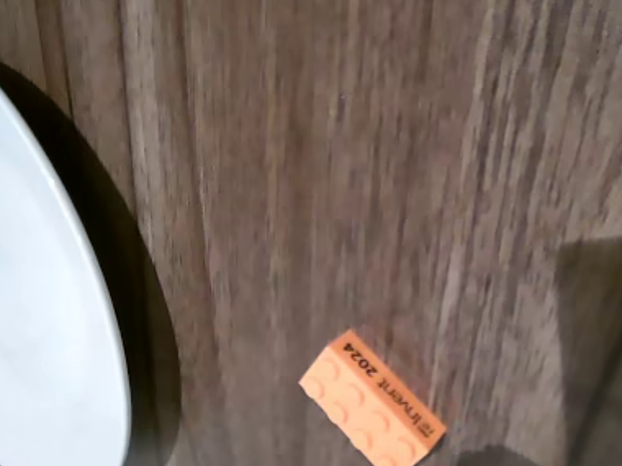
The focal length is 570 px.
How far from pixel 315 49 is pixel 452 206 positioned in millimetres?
48

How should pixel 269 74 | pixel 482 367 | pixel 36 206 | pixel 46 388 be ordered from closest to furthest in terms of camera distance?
pixel 482 367
pixel 269 74
pixel 36 206
pixel 46 388

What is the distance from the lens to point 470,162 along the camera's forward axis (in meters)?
0.12

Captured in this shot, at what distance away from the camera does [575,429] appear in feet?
0.38

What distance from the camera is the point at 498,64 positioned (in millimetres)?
111

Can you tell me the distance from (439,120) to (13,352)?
0.25 metres

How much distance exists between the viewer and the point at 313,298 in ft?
0.51

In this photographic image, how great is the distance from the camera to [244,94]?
0.15 meters

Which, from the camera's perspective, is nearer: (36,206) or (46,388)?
(36,206)

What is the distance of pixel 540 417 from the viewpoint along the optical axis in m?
0.12

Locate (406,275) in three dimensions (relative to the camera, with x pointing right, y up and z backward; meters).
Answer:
(0.023, -0.010, -0.134)

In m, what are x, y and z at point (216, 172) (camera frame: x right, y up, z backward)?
(-0.027, 0.017, -0.168)

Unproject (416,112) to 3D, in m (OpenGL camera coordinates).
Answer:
(0.022, 0.025, -0.124)

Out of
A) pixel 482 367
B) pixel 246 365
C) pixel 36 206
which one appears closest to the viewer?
pixel 482 367

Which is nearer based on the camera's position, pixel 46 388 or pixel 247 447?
pixel 247 447

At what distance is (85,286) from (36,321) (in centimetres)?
6.0

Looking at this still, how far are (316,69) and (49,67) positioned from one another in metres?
0.12

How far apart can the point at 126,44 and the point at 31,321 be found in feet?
0.48

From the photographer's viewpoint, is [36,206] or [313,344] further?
[36,206]

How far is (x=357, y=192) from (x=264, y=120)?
0.03 metres

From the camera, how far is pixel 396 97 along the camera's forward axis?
0.414ft

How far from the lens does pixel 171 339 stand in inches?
8.07

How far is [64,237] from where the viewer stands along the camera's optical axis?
220mm
